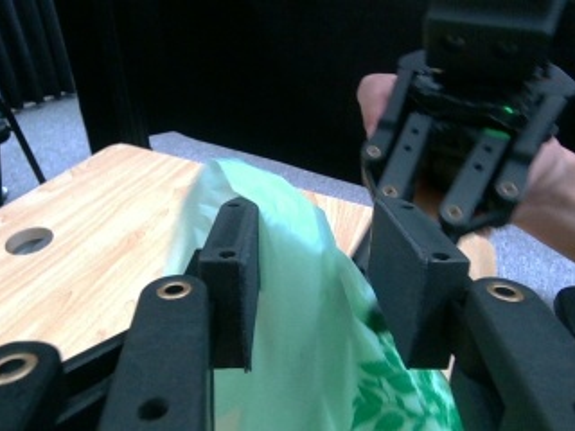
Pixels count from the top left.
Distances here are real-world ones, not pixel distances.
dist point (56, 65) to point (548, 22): 2.589 meters
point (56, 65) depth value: 2.170 meters
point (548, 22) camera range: 0.147 meters
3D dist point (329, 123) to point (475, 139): 1.141 meters
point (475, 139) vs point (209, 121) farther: point (209, 121)
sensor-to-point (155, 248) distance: 0.447 meters
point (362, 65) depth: 1.157 meters
